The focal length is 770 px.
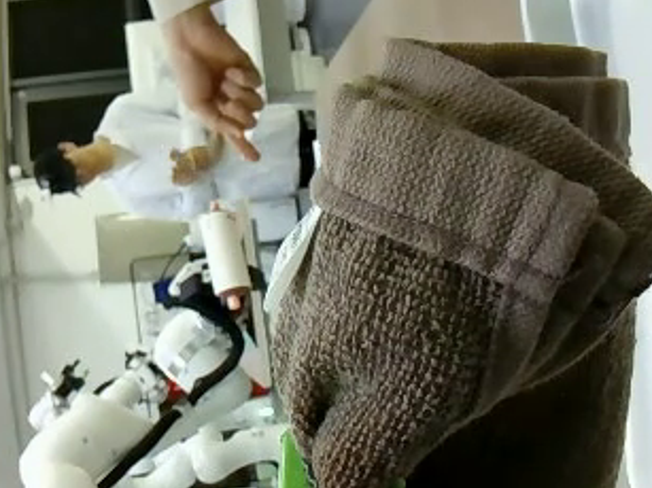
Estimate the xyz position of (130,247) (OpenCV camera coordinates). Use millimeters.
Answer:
(-1460, 24, 5689)

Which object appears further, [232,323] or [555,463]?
[232,323]

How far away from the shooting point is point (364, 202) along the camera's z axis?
118 millimetres

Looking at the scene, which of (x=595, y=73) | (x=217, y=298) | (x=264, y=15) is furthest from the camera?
(x=264, y=15)

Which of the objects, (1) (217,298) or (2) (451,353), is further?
(1) (217,298)

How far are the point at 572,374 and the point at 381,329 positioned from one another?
0.046 meters

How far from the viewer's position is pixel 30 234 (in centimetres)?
562.0

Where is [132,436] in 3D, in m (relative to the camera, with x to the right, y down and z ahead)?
(-0.297, 0.296, 1.148)

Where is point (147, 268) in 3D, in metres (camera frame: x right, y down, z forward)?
(-1.330, 0.182, 5.696)

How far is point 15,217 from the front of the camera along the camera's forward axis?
18.370ft

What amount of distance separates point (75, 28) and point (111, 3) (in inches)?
13.55

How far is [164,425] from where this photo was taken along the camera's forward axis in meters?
1.185

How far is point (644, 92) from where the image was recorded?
367mm

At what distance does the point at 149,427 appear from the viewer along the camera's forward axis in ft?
3.834

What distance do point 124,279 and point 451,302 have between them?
576.9 centimetres

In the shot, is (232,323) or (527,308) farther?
(232,323)

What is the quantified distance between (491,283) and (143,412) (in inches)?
44.34

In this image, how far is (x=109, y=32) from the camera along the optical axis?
5697 mm

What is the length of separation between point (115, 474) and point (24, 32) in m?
5.299

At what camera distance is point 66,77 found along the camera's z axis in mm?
5660

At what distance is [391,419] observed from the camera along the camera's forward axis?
116 millimetres

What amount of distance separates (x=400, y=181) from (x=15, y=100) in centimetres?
607.9

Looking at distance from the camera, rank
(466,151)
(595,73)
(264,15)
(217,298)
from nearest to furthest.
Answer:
(466,151) → (595,73) → (217,298) → (264,15)
